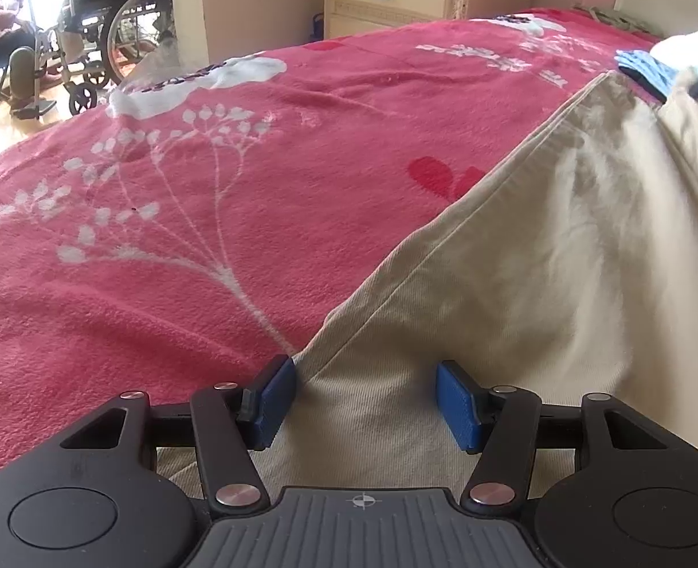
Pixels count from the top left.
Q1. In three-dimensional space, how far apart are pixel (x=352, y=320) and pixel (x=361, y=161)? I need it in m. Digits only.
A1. 0.135

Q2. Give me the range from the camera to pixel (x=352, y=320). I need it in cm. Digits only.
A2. 15.9

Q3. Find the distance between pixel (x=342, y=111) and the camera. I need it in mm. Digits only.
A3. 308

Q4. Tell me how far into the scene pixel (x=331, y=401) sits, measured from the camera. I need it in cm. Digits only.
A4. 14.3

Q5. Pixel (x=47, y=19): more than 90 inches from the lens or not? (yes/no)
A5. no

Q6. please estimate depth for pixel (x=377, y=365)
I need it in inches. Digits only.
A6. 6.0

